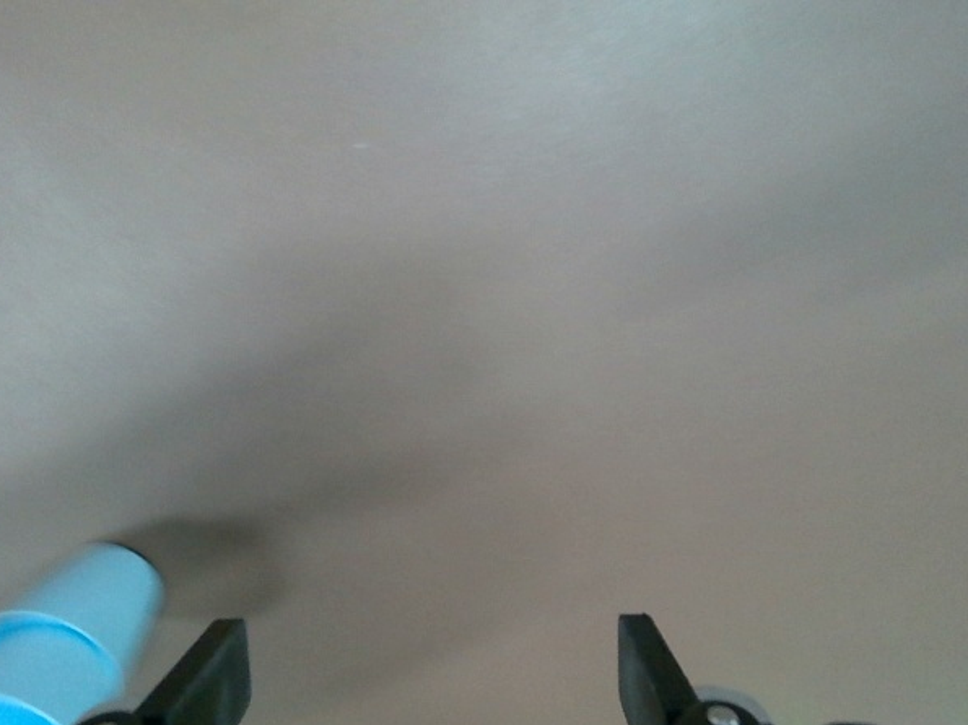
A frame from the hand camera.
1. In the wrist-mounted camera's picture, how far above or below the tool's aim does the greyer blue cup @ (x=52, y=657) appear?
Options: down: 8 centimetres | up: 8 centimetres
down: 8 centimetres
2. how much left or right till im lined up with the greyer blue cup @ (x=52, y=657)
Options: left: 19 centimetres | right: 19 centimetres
left: 19 centimetres
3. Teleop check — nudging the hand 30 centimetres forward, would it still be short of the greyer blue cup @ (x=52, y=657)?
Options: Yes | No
No
